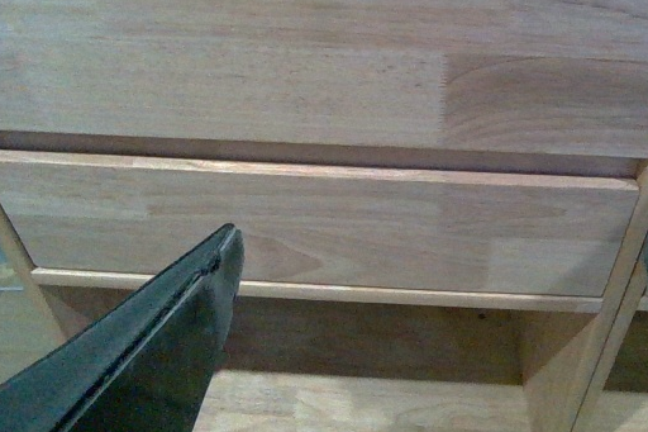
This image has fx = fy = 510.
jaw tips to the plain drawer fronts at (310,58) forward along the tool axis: 26.5 centimetres
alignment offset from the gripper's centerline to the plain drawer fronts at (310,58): 7.0 centimetres left, 6.1 centimetres down
